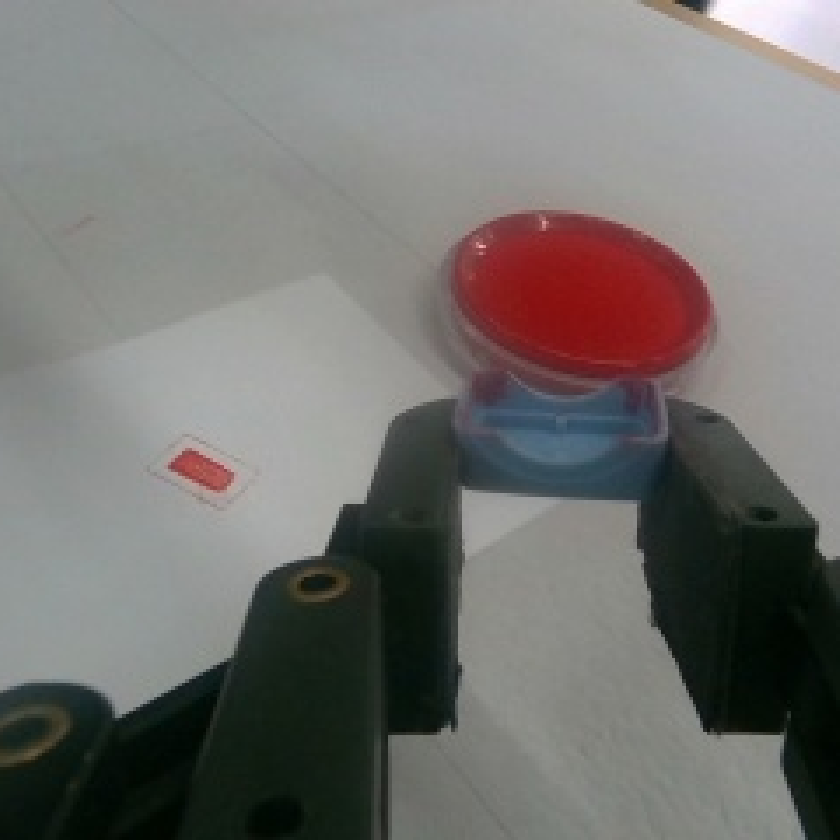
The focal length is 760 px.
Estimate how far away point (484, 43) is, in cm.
38.3
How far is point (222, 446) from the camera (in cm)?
17.5
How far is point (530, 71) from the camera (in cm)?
36.4
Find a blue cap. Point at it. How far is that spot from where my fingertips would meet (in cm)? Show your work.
Where the fingertips would meet: at (545, 463), depth ≈ 11.2 cm
Blue cap: at (558, 435), depth ≈ 8.1 cm
Ahead = object depth − fingertip depth = 8.1 − 11.2 = -3.1 cm
Right of the fingertips ≈ -0.1 cm
Down from the fingertips ≈ -0.5 cm
Total distance = √(ahead² + right² + down²) = √((-3.1)² + (-0.1)² + (-0.5)²) = 3.1 cm
